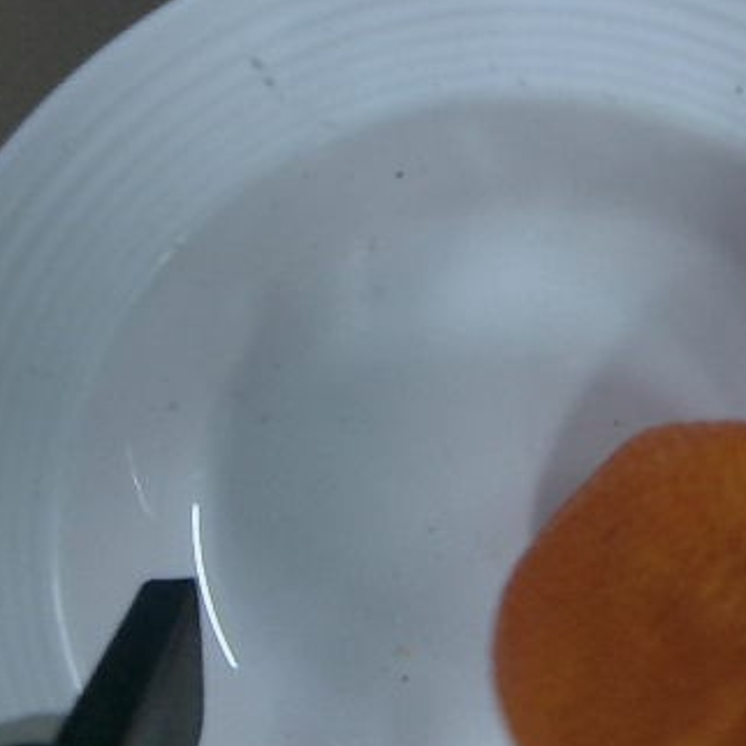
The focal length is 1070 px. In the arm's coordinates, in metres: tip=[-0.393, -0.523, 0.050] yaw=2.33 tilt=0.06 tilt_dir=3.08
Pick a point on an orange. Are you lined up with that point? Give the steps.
Orange: at (677, 619)
Going straight down, the gripper lands at: (486, 489)
Offset right in the picture ≈ 0.025 m
Offset up in the picture ≈ -0.004 m
Picture right, in the arm's axes = (cos(yaw), sin(yaw)) = (cos(2.33), sin(2.33)) = (-0.688, 0.725)
Picture up, in the arm's axes = (-sin(yaw), cos(yaw)) = (-0.725, -0.688)
Move = offset right × picture right + offset up × picture up = 0.025 × (-0.688, 0.725) + (-0.004) × (-0.725, -0.688) = (-0.014, 0.021) m
Target = tip + move = (-0.393, -0.523) + (-0.014, 0.021) = (-0.407, -0.502) m
Distance to move = √((-0.014)² + 0.021²) = 0.025 m
Lined up (within 0.02 m)? 0.025 ≥ 0.02, so no
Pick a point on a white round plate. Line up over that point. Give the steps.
White round plate: at (452, 198)
Going straight down, the gripper lands at: (486, 489)
Offset right in the picture ≈ -0.006 m
Offset up in the picture ≈ 0.059 m
Picture right, in the arm's axes = (cos(yaw), sin(yaw)) = (cos(2.33), sin(2.33)) = (-0.688, 0.725)
Picture up, in the arm's axes = (-sin(yaw), cos(yaw)) = (-0.725, -0.688)
Move = offset right × picture right + offset up × picture up = -0.006 × (-0.688, 0.725) + 0.059 × (-0.725, -0.688) = (-0.039, -0.045) m
Target = tip + move = (-0.393, -0.523) + (-0.039, -0.045) = (-0.432, -0.568) m
Distance to move = √((-0.039)² + (-0.045)²) = 0.060 m
Lined up to begin with (within 0.02 m)? 0.060 ≥ 0.02, so no
